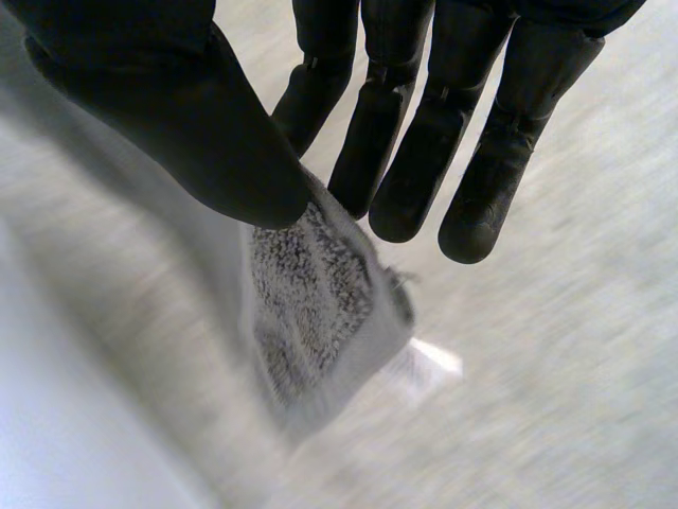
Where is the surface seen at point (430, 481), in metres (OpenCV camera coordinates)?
(0.120, 0.291, 0.522)

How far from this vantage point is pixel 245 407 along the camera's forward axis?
0.572 m

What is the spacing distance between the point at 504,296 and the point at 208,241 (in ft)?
1.391

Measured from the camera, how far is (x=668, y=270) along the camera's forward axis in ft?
1.693

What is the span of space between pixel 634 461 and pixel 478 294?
262mm

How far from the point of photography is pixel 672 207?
526 mm

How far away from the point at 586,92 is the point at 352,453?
0.576m

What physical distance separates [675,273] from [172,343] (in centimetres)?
67.4

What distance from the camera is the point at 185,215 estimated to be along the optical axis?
24.95 inches

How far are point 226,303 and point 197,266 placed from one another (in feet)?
0.237

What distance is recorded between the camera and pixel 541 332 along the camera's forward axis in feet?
1.737

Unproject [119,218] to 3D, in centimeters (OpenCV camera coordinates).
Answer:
(-33.8, -5.0, 65.0)

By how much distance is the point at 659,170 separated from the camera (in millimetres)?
535

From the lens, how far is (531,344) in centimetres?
53.0

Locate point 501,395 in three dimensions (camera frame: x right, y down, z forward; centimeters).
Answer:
(21.1, 18.2, 52.6)

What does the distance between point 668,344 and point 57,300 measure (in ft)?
2.786

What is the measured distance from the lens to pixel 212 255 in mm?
616

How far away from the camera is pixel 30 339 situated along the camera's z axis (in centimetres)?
54.5
